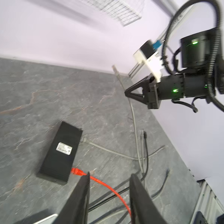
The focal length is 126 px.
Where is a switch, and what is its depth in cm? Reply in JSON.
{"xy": [61, 153], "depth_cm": 31.5}
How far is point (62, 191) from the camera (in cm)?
29.6
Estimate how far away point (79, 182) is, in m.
0.082
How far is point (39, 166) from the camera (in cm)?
29.7
